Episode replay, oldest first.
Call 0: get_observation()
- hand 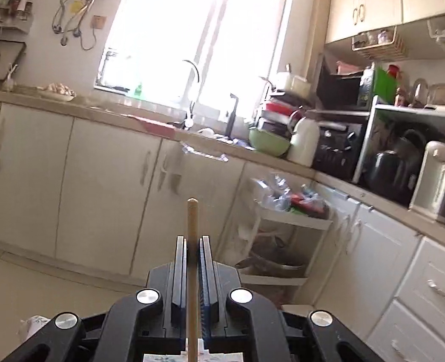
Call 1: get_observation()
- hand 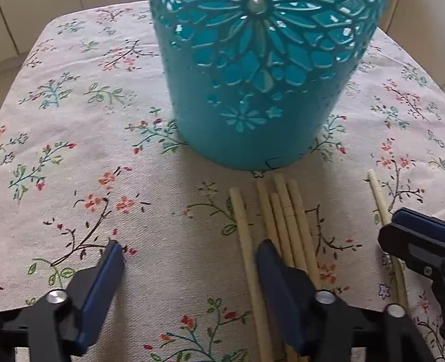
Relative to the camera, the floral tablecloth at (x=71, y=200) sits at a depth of 13.2cm.
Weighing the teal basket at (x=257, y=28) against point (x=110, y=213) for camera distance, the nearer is the teal basket at (x=257, y=28).
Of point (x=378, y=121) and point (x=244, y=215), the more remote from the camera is point (x=378, y=121).
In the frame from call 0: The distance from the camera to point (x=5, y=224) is 89.9cm.
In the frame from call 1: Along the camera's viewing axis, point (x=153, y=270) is 11.8cm out.
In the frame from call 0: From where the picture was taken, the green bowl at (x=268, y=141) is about 121.3cm away.
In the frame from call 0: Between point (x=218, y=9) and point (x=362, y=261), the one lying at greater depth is point (x=218, y=9).
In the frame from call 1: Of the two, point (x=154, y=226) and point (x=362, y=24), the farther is point (x=154, y=226).
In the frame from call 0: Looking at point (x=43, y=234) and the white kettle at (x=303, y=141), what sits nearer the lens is point (x=43, y=234).
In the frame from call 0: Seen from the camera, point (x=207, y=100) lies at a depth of 162.4cm.
